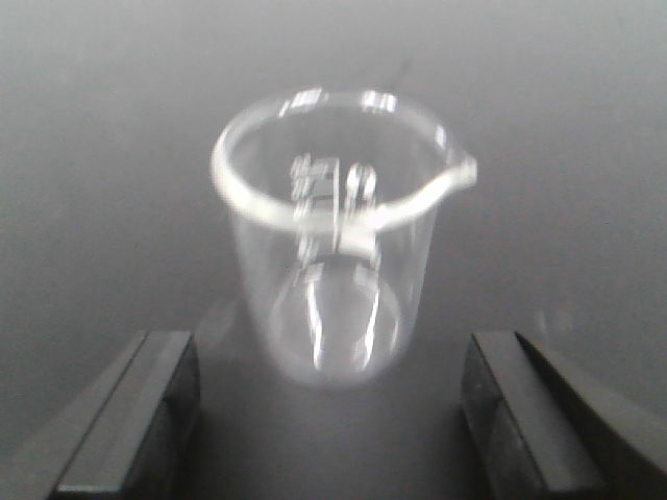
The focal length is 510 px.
Q1. Which has the larger distance to the camera, pixel column 297, row 421 or pixel column 199, row 94?
A1. pixel column 199, row 94

Q2. From pixel column 295, row 444, how far is pixel column 199, row 94 in centimetres? No need to be exact. Say it as you would aloud.
A2. eighteen centimetres

Q3. Give me the direct distance from pixel column 297, row 421 to pixel column 80, row 294. (in centimetres) No need to be exact. Say it as you would aloud.
A3. eight centimetres

Q4. Can you tell how far pixel column 257, row 363 is from the camera in centimetres? No need to be exact. Say it as you would aloud.
A4. fourteen centimetres

